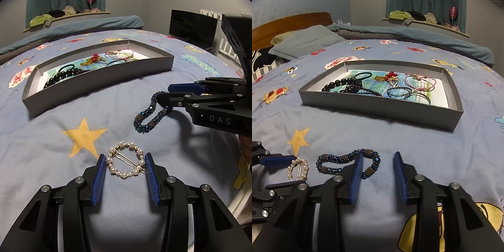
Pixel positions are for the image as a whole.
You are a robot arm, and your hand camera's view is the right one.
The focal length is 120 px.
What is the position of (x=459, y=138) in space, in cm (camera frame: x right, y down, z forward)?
(11.0, 1.7, 13.4)

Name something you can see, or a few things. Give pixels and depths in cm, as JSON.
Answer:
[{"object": "grey tray", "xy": [383, 109], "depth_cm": 16.0}]

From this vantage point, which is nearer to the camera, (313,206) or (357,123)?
(313,206)

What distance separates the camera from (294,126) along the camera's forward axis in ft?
0.557

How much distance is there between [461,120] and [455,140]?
0.165 feet

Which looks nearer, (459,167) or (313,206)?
(313,206)

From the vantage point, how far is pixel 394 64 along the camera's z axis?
11.24 inches

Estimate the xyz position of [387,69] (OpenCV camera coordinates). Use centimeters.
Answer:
(2.6, -15.3, 30.1)

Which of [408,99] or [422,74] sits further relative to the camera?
[422,74]

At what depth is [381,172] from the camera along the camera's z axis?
11.3 centimetres

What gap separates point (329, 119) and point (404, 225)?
0.172 metres

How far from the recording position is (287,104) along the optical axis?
0.220 m

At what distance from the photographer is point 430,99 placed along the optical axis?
202 millimetres

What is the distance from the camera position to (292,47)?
1.868 ft

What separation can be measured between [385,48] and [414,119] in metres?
0.633

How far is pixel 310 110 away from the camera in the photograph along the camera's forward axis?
0.196 m

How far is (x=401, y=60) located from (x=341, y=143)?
1.313 ft

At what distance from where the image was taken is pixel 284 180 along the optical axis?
11.1 centimetres
